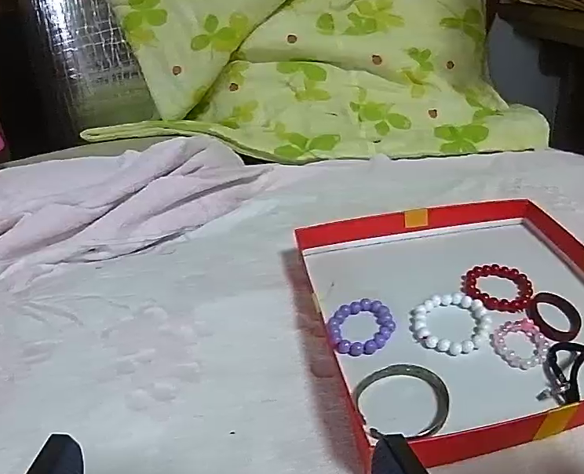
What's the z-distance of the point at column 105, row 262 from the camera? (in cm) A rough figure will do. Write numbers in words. fifty-five centimetres
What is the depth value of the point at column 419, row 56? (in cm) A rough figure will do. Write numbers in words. eighty-six centimetres
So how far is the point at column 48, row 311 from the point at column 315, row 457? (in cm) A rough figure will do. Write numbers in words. thirty-two centimetres
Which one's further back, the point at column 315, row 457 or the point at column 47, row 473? the point at column 315, row 457
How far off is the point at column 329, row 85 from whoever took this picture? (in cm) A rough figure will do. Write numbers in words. eighty-six centimetres
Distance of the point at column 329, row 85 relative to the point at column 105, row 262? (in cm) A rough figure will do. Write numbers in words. fifty-two centimetres
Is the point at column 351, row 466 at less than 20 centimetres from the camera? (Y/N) N
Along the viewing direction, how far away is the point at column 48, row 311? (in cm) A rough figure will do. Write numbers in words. forty-four centimetres
